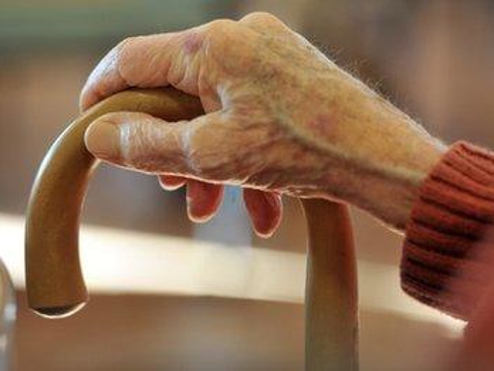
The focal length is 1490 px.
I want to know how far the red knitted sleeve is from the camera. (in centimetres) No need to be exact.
62
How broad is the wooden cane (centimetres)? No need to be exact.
14
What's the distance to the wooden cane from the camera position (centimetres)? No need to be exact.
60
